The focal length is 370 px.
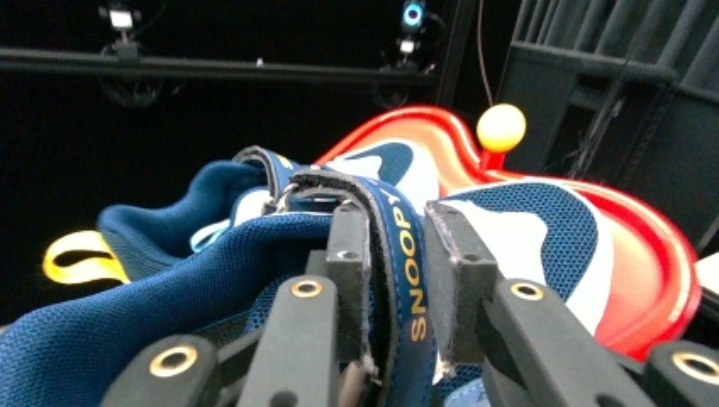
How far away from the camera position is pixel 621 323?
18.6cm

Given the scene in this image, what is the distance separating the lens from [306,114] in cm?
130.8

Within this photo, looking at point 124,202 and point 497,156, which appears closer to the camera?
point 497,156

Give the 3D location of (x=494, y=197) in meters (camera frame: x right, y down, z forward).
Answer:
(0.065, -0.003, 0.178)

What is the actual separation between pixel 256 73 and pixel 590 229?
1112 mm

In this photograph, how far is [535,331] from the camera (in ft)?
0.209

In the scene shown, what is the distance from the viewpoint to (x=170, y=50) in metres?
1.017

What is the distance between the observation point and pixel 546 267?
5.71 inches

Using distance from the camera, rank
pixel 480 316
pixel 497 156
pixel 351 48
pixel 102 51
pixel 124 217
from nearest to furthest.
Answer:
pixel 480 316, pixel 124 217, pixel 497 156, pixel 102 51, pixel 351 48

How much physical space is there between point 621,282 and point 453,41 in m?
1.367

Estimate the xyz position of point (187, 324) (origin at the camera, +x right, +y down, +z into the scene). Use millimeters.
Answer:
(-60, 43, 129)

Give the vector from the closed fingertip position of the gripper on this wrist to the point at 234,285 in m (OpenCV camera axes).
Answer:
(-0.056, 0.025, 0.027)

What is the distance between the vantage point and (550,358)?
0.191ft

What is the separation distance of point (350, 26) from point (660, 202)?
1405mm

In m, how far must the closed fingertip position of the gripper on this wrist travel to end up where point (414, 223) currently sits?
0.020

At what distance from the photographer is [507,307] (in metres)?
0.070

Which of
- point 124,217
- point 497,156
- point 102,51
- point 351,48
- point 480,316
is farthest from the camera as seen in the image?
point 351,48

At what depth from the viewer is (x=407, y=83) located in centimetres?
142.7

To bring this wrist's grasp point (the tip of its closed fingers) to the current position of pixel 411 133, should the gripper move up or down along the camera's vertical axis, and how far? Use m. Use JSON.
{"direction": "up", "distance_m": 0.073}

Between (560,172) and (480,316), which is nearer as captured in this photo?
(480,316)

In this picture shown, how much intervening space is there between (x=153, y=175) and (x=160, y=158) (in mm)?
59

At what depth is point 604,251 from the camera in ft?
0.468

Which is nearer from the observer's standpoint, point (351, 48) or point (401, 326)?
point (401, 326)

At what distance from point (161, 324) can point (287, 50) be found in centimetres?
121.1

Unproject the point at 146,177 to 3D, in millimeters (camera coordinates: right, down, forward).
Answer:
(-649, -79, 1123)

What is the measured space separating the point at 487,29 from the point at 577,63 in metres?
0.352

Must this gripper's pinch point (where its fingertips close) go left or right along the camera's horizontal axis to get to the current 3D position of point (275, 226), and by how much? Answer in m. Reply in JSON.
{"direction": "left", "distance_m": 0.039}
